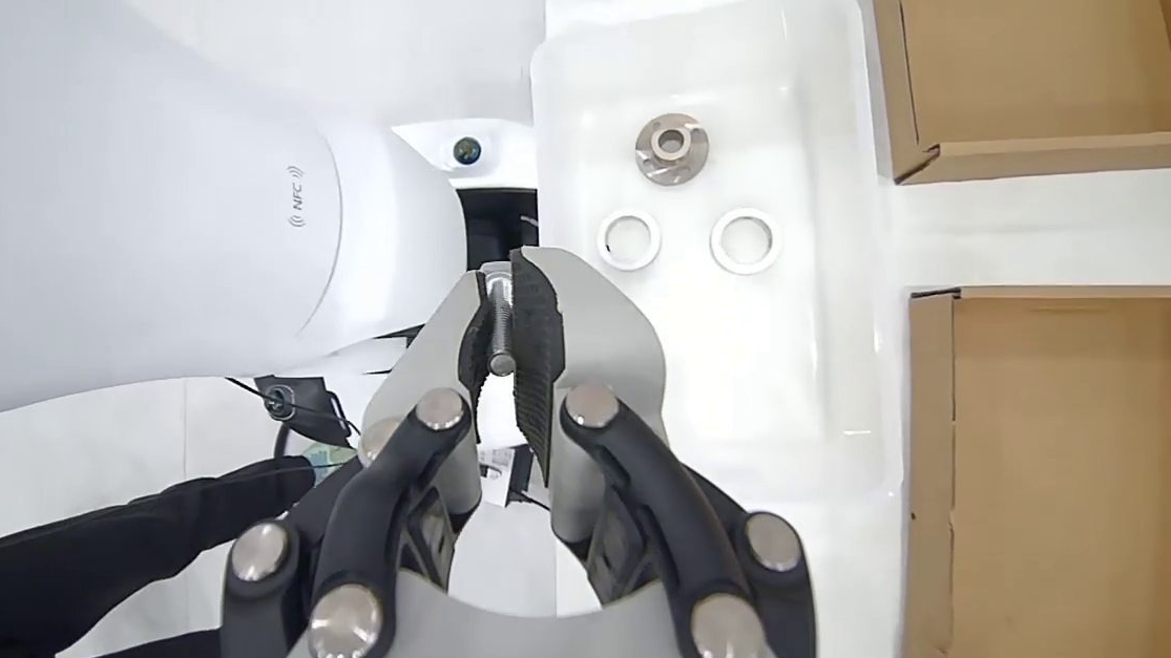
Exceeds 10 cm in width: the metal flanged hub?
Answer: no
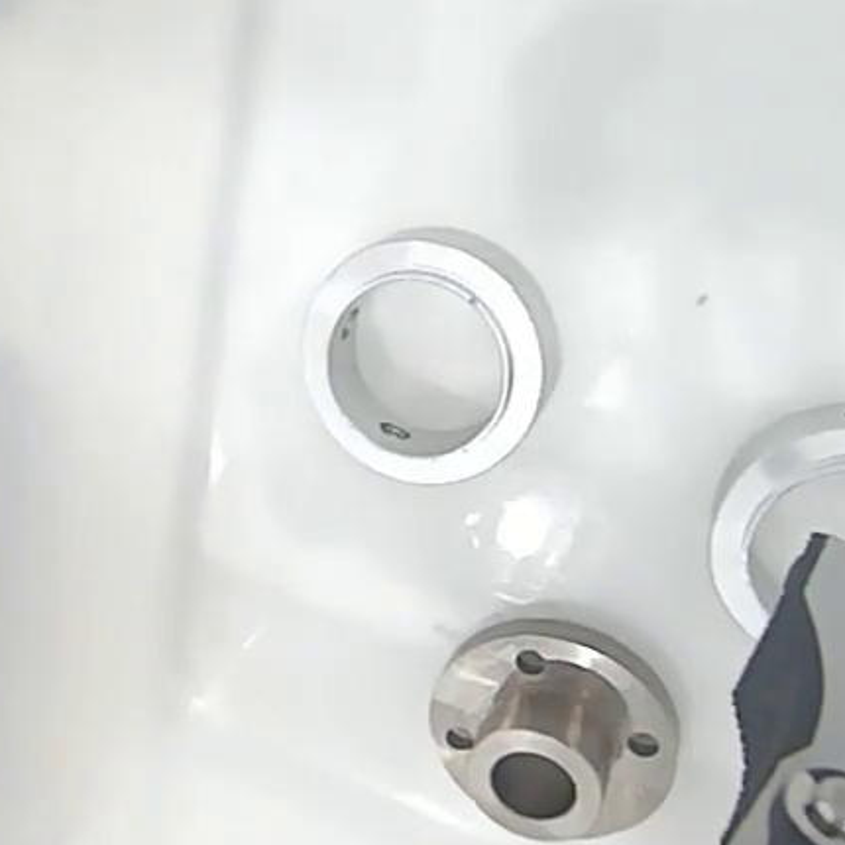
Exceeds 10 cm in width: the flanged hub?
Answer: no
